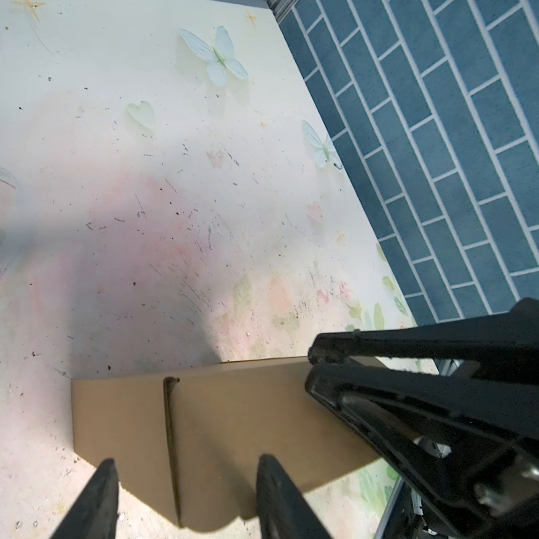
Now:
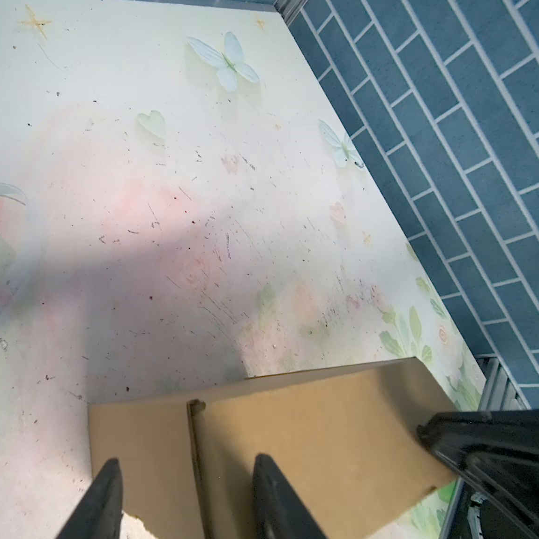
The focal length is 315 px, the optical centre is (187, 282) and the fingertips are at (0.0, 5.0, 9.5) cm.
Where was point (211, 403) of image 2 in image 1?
[182, 375]
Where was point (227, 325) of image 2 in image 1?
[205, 312]
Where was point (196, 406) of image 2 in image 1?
[171, 382]
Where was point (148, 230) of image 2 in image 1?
[134, 219]
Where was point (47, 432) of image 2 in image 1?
[32, 404]
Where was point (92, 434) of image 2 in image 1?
[74, 407]
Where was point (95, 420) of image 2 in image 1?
[77, 394]
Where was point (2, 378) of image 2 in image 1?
out of view
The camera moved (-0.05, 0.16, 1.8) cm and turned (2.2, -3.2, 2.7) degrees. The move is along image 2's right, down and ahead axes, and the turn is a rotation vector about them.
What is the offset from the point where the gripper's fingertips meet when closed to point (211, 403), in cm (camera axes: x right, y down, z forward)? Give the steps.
Match in image 1: (182, 375)
Lens distortion: small
With the camera's turn undone = (182, 375) rotated by (-2.2, 3.2, -2.7) degrees = (204, 388)
Disparity in y = 388 - 403 = -15 px
Pixels from centre = 388 - 282 = 106 px
Depth = (focal length · move down - pixels from centre · move ahead) / disparity = (315 · 0.16 - 106 · 1.8) / (-15) = (50.4 - 190.8) / (-15) = -140.4 / (-15) = 9.4 cm
Right of the camera ≈ 0.7 cm
Down from the camera ≈ 3.4 cm
From the fingertips = (right, down, depth) - fingertips = (0.7, 3.4, 9.4) - (0.0, 5.0, 9.5) = (0.7, -1.6, -0.1) cm
If I closed now, would that point be between the fingertips? maybe
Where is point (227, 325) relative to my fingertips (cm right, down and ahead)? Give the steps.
Match in image 1: (205, 312)
Lens distortion: small
With the camera's turn undone = (205, 312) rotated by (-2.2, 3.2, -2.7) degrees = (225, 323)
Disparity in x = 225 - 227 = -2 px, too small to triangulate
Depth by eye ≈ 30.7 cm
Right of the camera ≈ 3.9 cm
Down from the camera ≈ 3.9 cm
From the fingertips = (right, down, depth) - fingertips = (3.9, 3.9, 30.7) - (0.0, 5.0, 9.5) = (3.9, -1.1, 21.2) cm
If I closed now, would that point be between the fingertips? no
